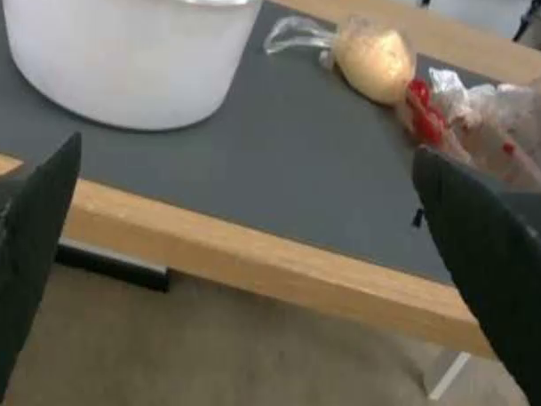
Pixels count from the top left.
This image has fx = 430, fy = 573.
(1) Quick one: how much further out is the point at (383, 313) than the white bowl seen at (123, 17)? Say it as you would aloud.
Solution: Two inches.
(2) Is the point at (109, 321) less than 30 inches out from the lens? Yes or no?
Solution: No.
(3) Give me the depth of the point at (366, 56). Say it as you would aloud.
Solution: Eighteen inches.
